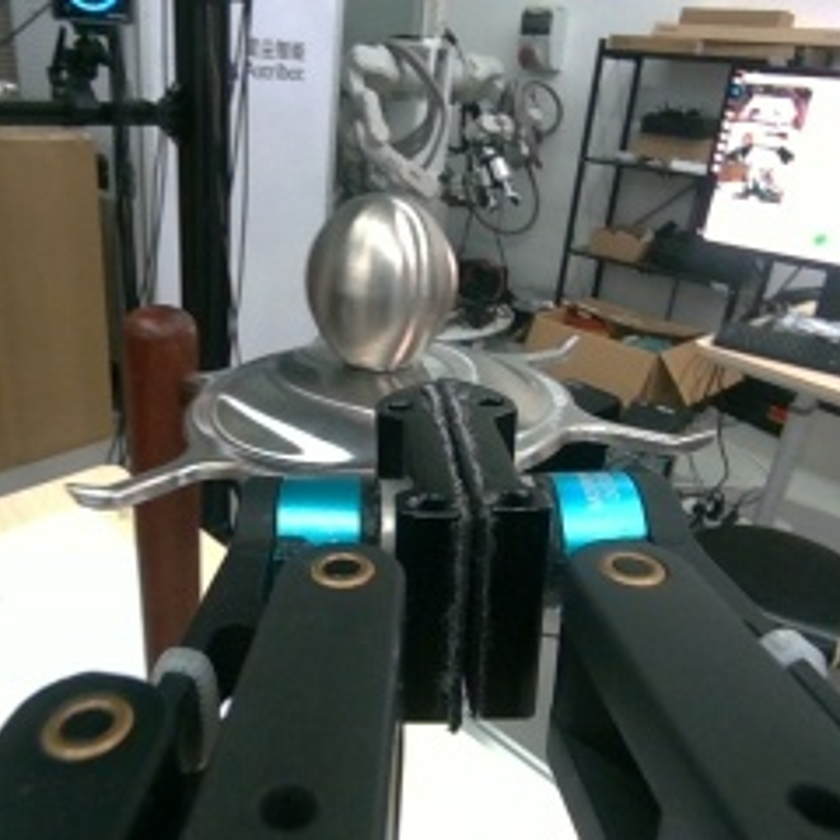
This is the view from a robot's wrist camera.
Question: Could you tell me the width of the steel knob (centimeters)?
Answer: 3.0

